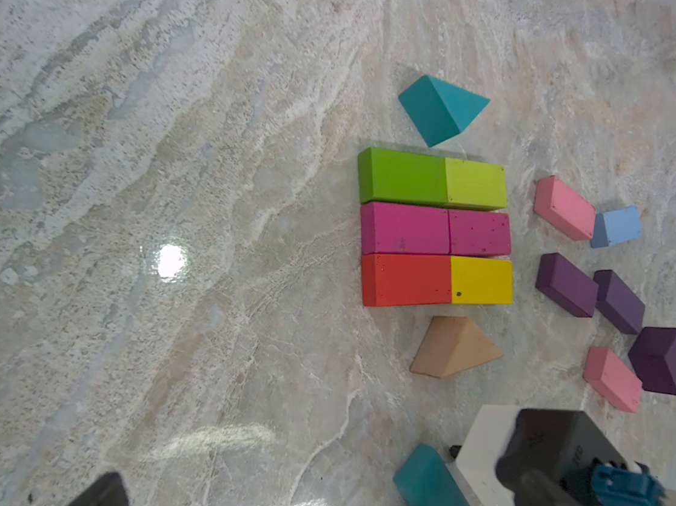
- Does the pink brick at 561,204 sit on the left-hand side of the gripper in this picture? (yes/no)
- no
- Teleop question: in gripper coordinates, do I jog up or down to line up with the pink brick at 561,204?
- down
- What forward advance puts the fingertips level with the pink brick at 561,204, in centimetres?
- approximately 25.1 centimetres
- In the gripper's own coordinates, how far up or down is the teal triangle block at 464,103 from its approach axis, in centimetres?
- up by 5.2 centimetres
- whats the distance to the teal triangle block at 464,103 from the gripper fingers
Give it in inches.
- approximately 9.4 inches
